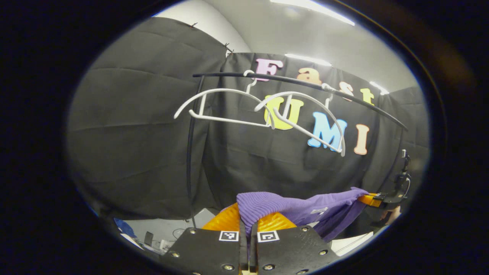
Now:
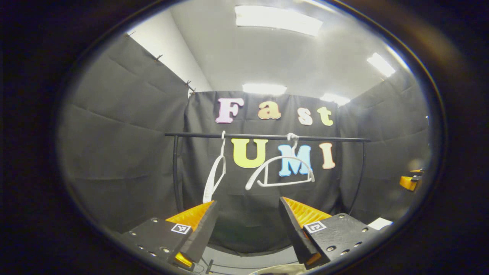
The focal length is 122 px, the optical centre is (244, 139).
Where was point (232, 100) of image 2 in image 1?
[271, 61]
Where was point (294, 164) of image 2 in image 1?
[326, 135]
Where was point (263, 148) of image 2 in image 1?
[296, 110]
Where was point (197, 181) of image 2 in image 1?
[222, 134]
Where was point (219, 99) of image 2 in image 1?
[257, 59]
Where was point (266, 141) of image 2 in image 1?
[301, 104]
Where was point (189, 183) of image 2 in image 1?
[214, 135]
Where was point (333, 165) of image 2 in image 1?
[365, 152]
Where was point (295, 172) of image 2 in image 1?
[325, 144]
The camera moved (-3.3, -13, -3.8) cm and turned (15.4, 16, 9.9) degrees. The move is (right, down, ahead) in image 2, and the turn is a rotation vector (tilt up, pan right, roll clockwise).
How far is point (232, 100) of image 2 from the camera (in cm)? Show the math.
In image 1: (271, 61)
Lens distortion: too large to triangulate
Estimated depth: about 122.5 cm
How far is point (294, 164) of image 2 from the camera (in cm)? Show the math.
In image 1: (326, 135)
Lens distortion: too large to triangulate
Estimated depth: about 98.0 cm
